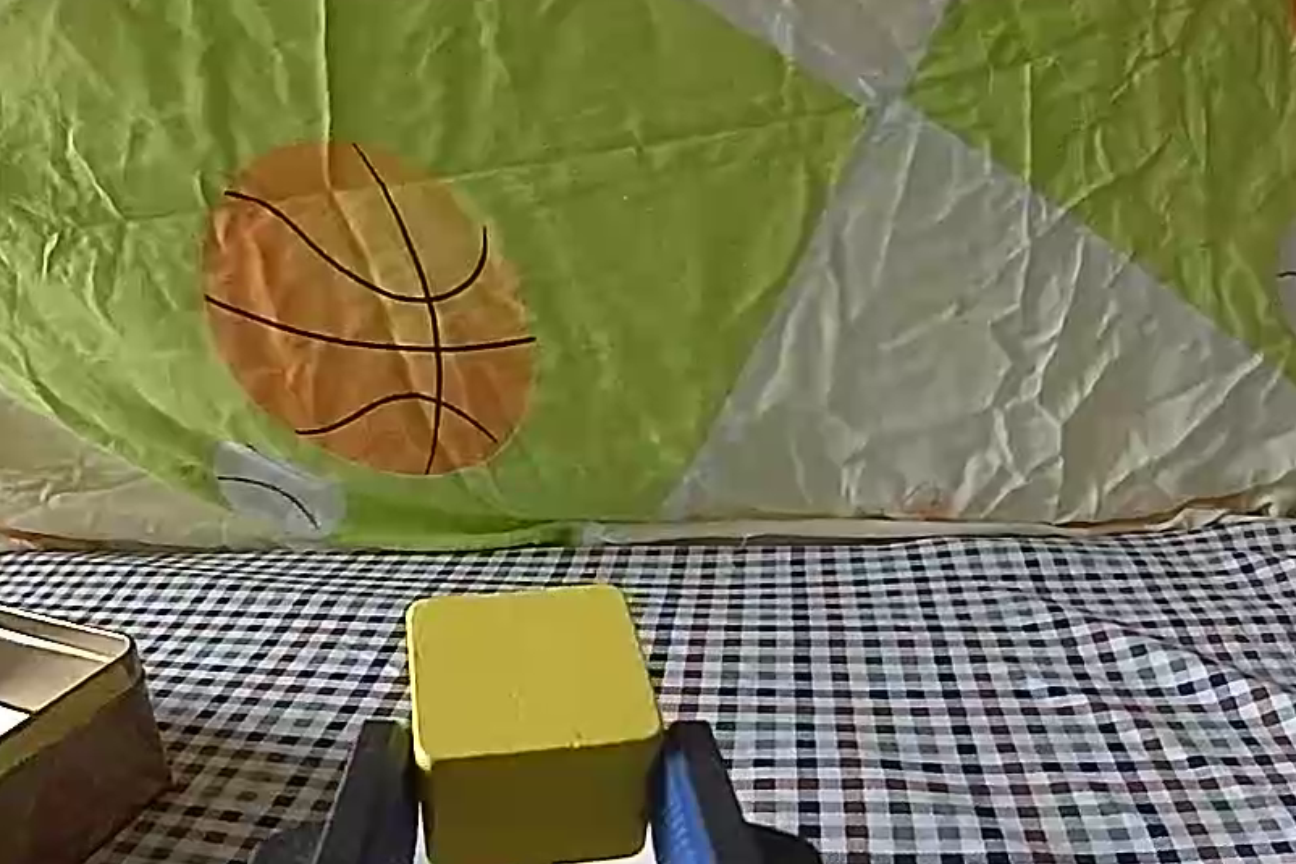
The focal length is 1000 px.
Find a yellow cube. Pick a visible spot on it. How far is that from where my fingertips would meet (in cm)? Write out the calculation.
Where the fingertips would meet: at (535, 767), depth ≈ 12.9 cm
Yellow cube: at (529, 690), depth ≈ 11.8 cm
Forward = object depth - fingertip depth = 11.8 - 12.9 = -1.1 cm
Right of the fingertips ≈ -0.1 cm
Down from the fingertips ≈ -1.3 cm
Total distance = √(forward² + right² + down²) = √((-1.1)² + (-0.1)² + (-1.3)²) = 1.7 cm
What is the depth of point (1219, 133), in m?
0.371
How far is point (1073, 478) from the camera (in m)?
0.433
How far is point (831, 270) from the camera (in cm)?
41.8
